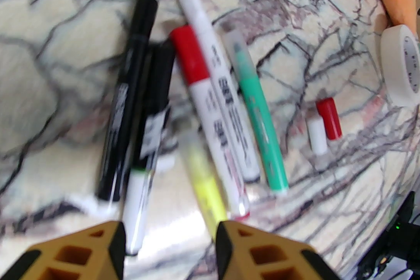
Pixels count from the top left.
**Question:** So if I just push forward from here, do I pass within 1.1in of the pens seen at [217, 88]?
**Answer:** no

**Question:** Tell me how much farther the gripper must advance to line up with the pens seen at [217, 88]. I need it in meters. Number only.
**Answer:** 0.092

